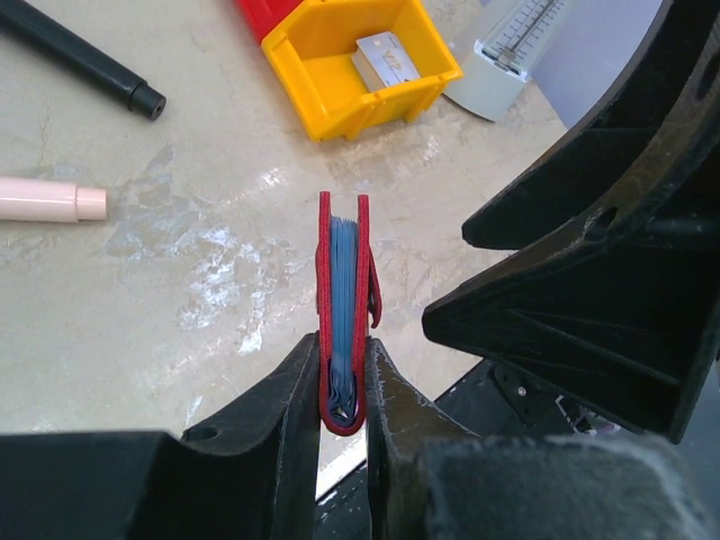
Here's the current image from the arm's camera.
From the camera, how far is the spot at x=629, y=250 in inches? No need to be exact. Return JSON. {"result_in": 4}
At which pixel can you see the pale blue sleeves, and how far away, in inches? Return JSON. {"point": [343, 270], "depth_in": 5}
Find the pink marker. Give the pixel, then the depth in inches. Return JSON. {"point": [51, 200], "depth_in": 13}
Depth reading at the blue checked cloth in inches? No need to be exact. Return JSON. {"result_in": null}
